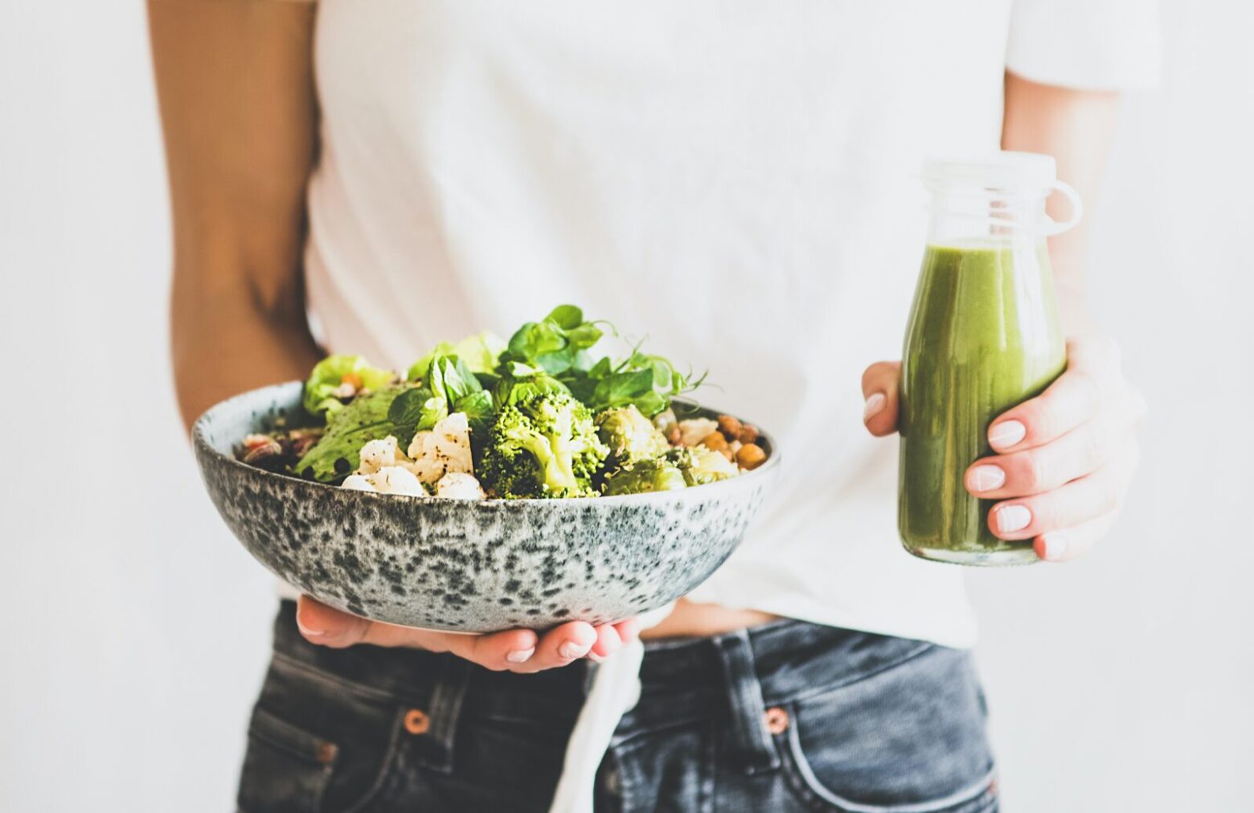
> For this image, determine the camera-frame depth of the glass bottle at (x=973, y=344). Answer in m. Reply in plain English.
The camera is separated from the glass bottle at (x=973, y=344) by 0.742 metres.
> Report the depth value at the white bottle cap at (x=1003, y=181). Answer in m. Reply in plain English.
From where the picture was taken, the white bottle cap at (x=1003, y=181) is about 0.723 metres away.
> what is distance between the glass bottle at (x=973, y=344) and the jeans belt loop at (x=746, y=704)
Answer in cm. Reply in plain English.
From the glass bottle at (x=973, y=344) to the jeans belt loop at (x=746, y=704) it is 20.8 centimetres.
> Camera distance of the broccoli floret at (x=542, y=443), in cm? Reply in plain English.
Seen from the camera, the broccoli floret at (x=542, y=443) lies at a depth of 65.7 centimetres.
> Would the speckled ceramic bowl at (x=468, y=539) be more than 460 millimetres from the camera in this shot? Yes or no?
Yes.
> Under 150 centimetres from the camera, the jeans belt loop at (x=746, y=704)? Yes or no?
Yes.
